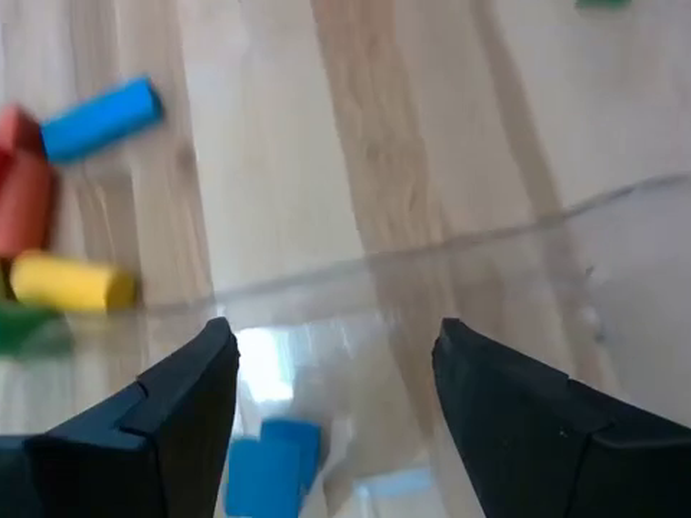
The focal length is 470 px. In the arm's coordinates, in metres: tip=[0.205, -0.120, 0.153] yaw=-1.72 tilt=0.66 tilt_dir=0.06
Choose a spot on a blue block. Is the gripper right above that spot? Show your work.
Blue block: at (268, 464)
Where the gripper would land: (354, 377)
Error right in the picture ~ -0.036 m
Error up in the picture ~ -0.037 m
Picture right, in the arm's axes = (cos(yaw), sin(yaw)) = (cos(-1.72), sin(-1.72)) = (-0.149, -0.989)
Picture up, in the arm's axes = (-sin(yaw), cos(yaw)) = (0.989, -0.149)
Move = error right * picture right + error up * picture up = -0.036 * (-0.149, -0.989) + (-0.037) * (0.989, -0.149) = (-0.031, 0.041) m
Goal = tip + move = (0.205, -0.120) + (-0.031, 0.041) = (0.174, -0.079) m
Distance to move = sqrt((-0.031)**2 + 0.041**2) = 0.051 m
Lined up (within 0.02 m)? 0.051 >= 0.02, so no
